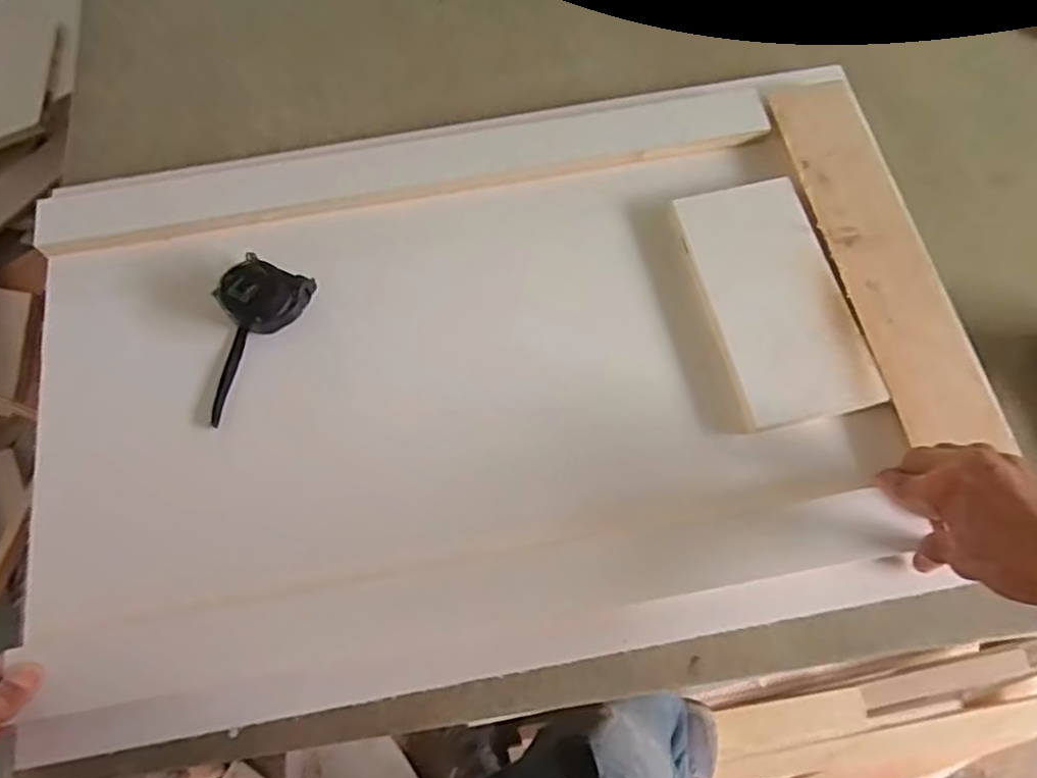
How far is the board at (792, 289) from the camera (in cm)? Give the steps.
Opposite edges: (739, 185), (820, 418)
Real span ≈ 21.0 cm
Span in the image = sqrt((820 - 739)^2 + (418 - 185)^2) = 247 px
Focal length ≈ 670 px
Distance = focal length * real span / span in the image = 670 * 21.0 / 247 = 57.0 cm
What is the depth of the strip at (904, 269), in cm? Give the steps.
Opposite edges: (802, 85), (965, 441)
Real span ≈ 33.6 cm
Span in the image = sqrt((965 - 802)^2 + (441 - 85)^2) = 392 px
Distance = focal length * real span / span in the image = 670 * 33.6 / 392 = 57.4 cm
